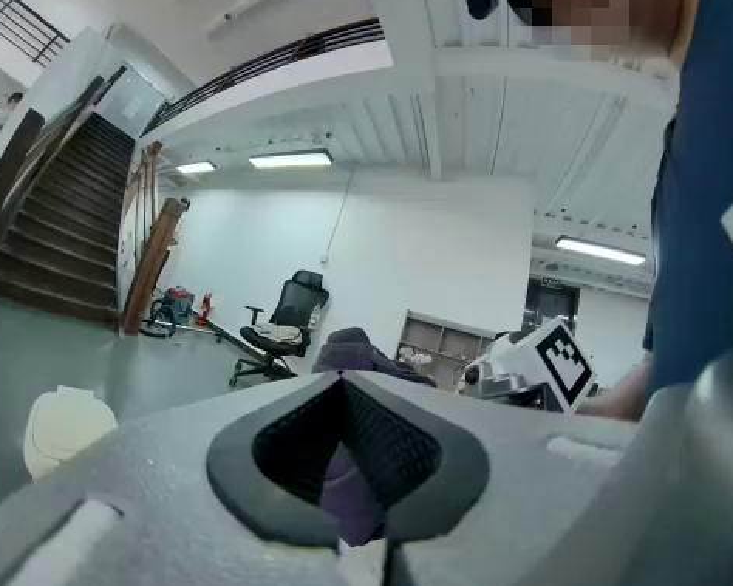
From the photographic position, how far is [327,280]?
2430 millimetres

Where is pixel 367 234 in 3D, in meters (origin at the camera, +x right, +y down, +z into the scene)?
(0.013, -0.617, 2.405)

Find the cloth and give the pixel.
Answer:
[351, 353]

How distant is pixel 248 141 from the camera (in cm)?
257.4

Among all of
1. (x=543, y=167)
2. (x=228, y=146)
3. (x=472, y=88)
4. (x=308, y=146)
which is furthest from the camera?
(x=228, y=146)

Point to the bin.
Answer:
(67, 425)

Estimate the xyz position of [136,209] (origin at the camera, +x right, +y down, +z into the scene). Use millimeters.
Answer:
(-2889, -954, 2024)

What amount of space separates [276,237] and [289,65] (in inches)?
77.69

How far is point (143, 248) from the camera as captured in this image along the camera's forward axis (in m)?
1.709

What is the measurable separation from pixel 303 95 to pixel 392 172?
4.318 ft

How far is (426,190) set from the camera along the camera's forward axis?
2304 mm

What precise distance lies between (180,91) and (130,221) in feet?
16.173

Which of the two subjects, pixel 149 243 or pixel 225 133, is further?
pixel 225 133

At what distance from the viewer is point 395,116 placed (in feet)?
5.804

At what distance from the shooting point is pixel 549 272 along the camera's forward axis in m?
3.460

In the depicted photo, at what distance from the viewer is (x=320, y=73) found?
1.307 metres

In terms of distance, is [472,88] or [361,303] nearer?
[472,88]

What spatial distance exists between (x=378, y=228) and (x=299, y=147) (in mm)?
1511

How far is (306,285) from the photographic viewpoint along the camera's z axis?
7.909ft
